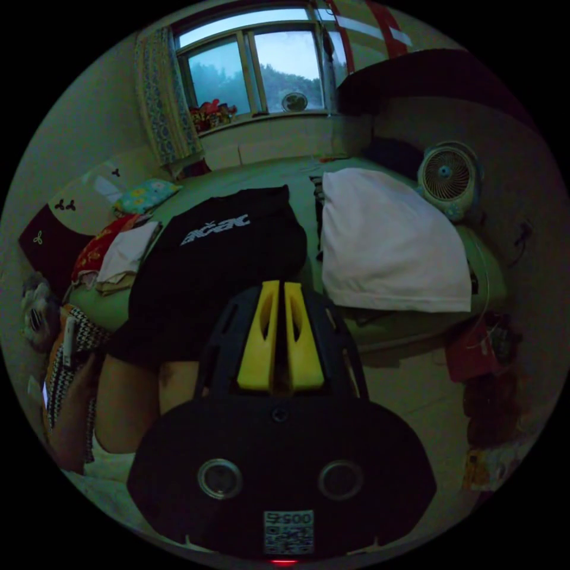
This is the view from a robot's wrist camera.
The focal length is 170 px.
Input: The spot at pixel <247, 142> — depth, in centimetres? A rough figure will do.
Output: Approx. 193 centimetres
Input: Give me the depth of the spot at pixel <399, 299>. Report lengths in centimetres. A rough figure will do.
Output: Approx. 33 centimetres
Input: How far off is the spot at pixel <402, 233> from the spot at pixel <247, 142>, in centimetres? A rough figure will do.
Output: Approx. 280 centimetres
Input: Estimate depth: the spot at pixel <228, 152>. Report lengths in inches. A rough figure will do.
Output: Approx. 80 inches
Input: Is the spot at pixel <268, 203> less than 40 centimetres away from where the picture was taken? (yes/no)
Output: No
